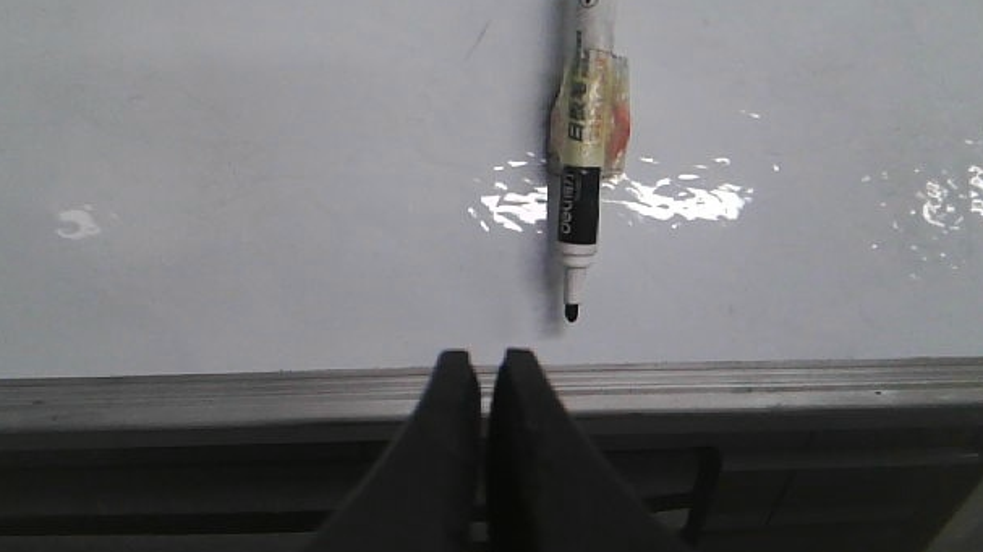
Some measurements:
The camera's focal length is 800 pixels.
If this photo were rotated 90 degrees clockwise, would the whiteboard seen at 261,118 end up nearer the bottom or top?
top
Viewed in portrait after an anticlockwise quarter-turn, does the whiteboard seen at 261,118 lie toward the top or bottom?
bottom
